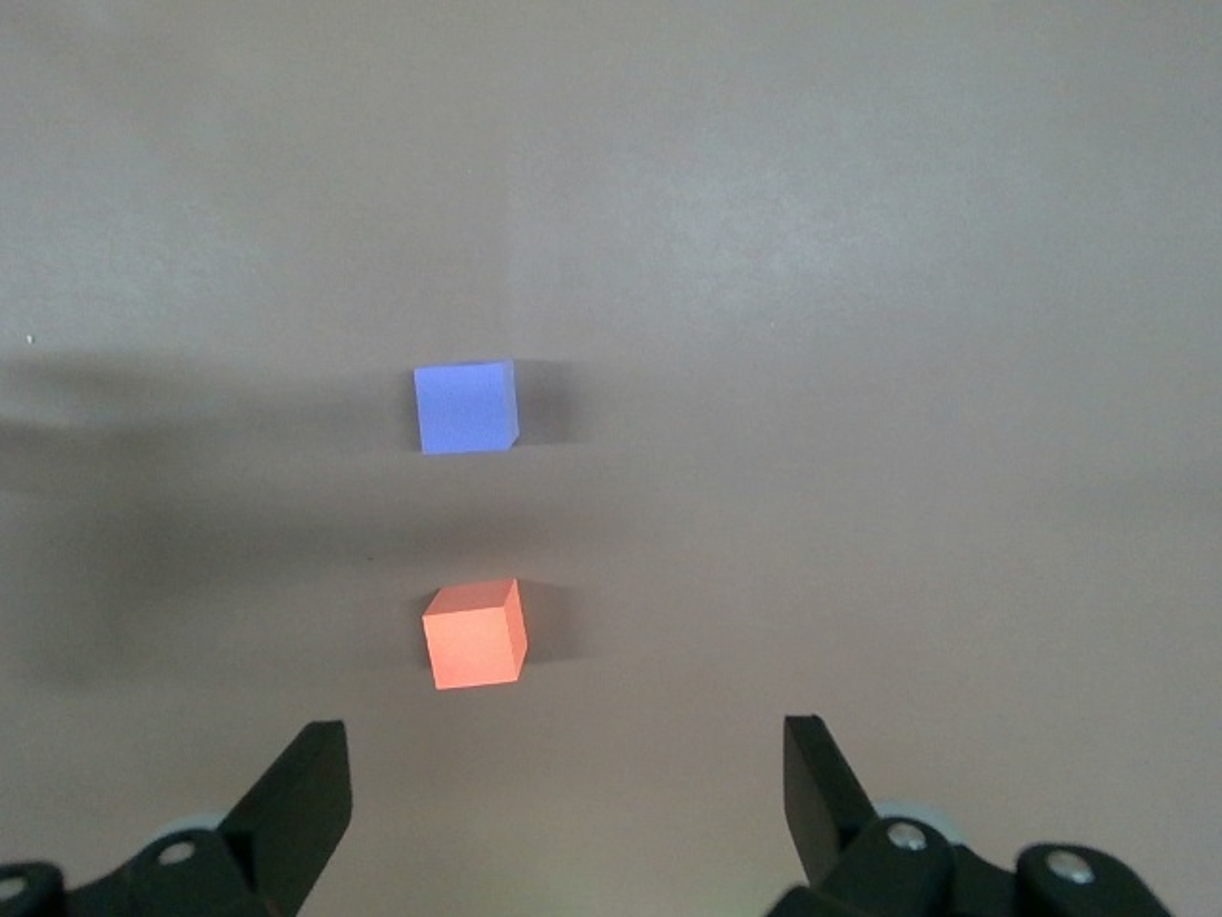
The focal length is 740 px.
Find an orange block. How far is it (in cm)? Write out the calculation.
Location: (472, 621)
Opposite edges: (469, 586), (481, 684)
Size in the image = √((481 − 469)² + (684 − 586)²) = 99 px
Real size ≈ 7.5 cm
Distance from the camera = focal length × real size ÷ size in the image = 740 × 7.5 ÷ 99 = 56.1 cm
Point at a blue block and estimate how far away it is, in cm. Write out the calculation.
Location: (464, 400)
Opposite edges: (419, 411), (516, 404)
Size in the image = √((516 − 419)² + (411 − 404)²) = 97 px
Real size ≈ 6.6 cm
Distance from the camera = focal length × real size ÷ size in the image = 740 × 6.6 ÷ 97 = 50.4 cm
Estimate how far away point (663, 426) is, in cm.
56.9
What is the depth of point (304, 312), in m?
0.555
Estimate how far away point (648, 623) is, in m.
0.604
